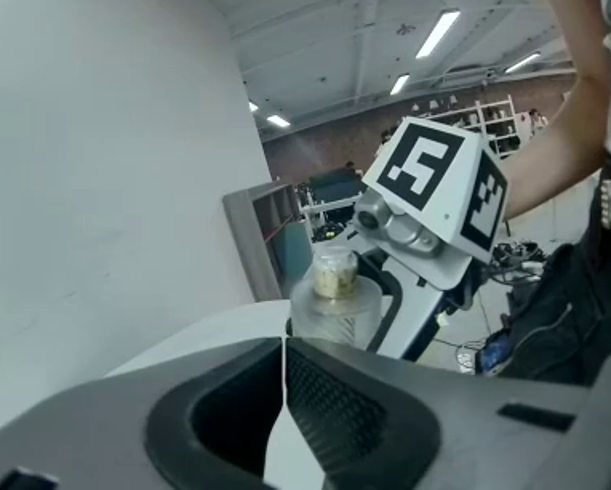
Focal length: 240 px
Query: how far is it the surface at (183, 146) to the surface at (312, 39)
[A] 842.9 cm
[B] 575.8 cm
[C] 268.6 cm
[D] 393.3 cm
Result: C
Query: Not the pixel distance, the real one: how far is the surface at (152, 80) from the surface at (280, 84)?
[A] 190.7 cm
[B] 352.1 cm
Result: B
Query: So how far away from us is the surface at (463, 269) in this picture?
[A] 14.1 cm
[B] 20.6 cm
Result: A
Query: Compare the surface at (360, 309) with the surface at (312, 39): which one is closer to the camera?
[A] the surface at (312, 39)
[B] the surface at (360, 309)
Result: B
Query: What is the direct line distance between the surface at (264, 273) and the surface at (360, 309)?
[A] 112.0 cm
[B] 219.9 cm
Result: A
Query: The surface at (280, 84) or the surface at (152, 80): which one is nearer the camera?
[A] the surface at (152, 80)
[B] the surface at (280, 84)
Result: A
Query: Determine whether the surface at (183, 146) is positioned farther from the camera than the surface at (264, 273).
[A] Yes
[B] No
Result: B
